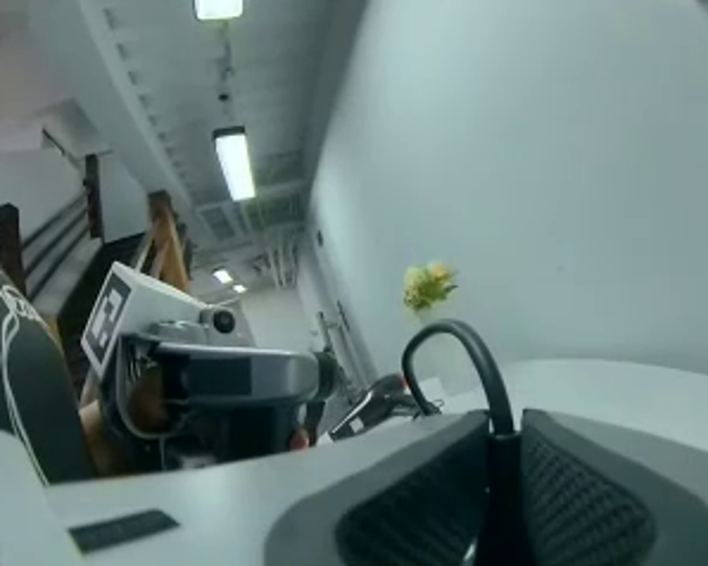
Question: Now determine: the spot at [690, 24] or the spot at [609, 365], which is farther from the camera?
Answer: the spot at [609, 365]

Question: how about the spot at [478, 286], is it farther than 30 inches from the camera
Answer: yes

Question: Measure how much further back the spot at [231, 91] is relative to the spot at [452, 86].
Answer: 62.9 inches

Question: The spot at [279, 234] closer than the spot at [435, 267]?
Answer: no

